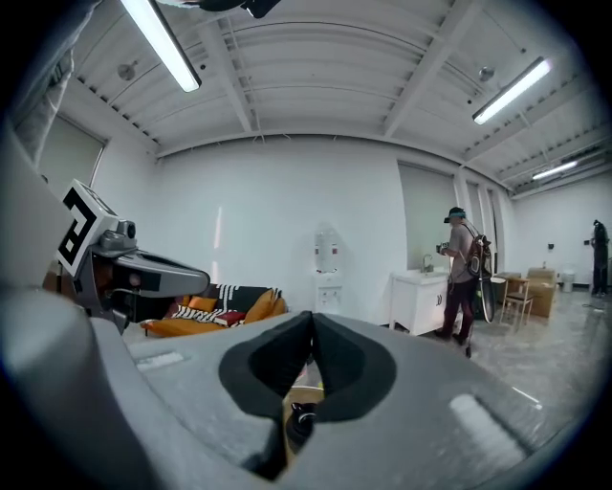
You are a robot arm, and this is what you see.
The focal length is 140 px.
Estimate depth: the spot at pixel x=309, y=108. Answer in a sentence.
Measured from the camera, the spot at pixel x=309, y=108 is 147 cm away.

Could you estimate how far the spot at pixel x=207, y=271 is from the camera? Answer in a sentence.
From the lens, the spot at pixel x=207, y=271 is about 166 cm away.

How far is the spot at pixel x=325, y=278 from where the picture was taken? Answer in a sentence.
The spot at pixel x=325, y=278 lies at roughly 145 cm from the camera.

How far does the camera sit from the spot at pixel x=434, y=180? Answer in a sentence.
Relative to the camera, the spot at pixel x=434, y=180 sits at a depth of 197 cm.

